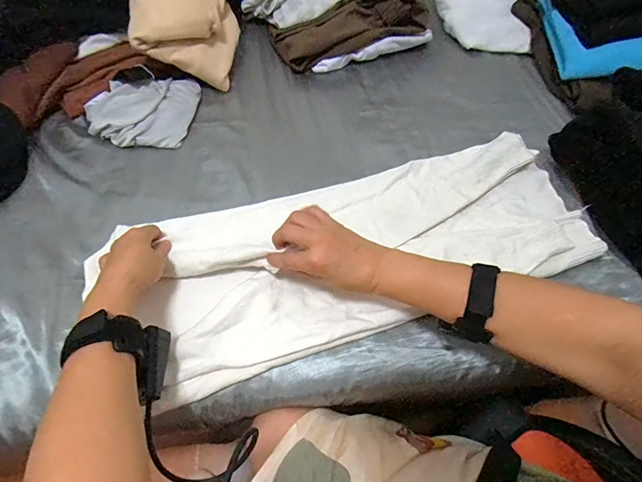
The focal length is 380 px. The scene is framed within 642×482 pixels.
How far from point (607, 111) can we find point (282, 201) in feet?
1.798

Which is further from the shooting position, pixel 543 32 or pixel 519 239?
pixel 543 32

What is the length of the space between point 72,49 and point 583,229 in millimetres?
830

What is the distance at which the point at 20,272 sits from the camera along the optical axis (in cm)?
47.7

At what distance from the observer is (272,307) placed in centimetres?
45.1

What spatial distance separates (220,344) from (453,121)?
0.517m

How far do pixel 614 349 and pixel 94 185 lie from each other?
0.628m

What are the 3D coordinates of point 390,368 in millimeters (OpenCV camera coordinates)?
(80, 147, 443)

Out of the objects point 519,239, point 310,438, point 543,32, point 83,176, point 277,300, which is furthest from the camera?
point 543,32

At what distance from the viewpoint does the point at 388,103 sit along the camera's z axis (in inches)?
26.55

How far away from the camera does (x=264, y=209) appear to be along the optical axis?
0.511 metres

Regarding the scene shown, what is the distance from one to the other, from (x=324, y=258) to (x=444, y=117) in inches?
16.20

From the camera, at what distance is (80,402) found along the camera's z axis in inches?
10.60

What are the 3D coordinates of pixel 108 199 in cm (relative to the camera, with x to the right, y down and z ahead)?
(-29.7, -5.8, 53.8)

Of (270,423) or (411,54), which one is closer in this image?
(270,423)

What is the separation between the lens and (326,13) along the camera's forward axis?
2.341 ft

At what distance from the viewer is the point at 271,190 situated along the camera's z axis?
1.851ft

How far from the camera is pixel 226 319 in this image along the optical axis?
0.442 metres

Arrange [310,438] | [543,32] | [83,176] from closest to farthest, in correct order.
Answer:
[310,438]
[83,176]
[543,32]

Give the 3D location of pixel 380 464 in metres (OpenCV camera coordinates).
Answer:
(0.061, 0.229, 0.395)

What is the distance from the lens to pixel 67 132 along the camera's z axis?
2.003ft

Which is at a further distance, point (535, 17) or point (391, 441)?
point (535, 17)

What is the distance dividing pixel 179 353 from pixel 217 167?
282 mm
